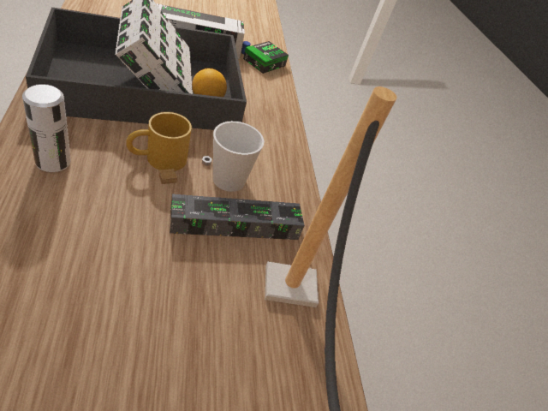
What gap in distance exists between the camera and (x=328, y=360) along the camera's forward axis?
0.440m

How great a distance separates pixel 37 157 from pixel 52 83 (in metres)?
0.151

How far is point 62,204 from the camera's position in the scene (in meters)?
0.673

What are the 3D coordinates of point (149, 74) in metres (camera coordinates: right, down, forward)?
(-0.231, -0.242, 0.818)

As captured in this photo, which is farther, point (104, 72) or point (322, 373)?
point (104, 72)

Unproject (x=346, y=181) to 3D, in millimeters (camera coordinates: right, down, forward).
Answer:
(81, -27, 496)

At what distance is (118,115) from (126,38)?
0.137m

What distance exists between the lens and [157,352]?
1.823 feet

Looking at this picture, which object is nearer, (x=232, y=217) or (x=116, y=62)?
(x=232, y=217)

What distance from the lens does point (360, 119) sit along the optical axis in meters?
0.449

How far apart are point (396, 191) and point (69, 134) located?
5.249 ft

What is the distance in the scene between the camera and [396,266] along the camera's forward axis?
1.747m

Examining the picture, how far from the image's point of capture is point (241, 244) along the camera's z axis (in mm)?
704

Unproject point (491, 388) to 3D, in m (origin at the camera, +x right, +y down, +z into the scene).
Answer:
(0.727, 0.612, 1.478)

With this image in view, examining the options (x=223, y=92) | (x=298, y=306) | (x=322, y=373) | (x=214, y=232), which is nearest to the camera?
(x=322, y=373)

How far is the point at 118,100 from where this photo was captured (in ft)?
2.625

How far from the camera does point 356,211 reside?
6.274 feet

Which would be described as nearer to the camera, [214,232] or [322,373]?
[322,373]

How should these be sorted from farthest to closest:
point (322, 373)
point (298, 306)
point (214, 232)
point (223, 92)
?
point (223, 92), point (214, 232), point (298, 306), point (322, 373)

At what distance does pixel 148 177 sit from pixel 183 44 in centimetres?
36.8

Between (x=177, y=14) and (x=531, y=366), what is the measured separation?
5.348ft

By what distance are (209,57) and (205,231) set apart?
0.525 metres

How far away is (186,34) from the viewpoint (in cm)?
99.0
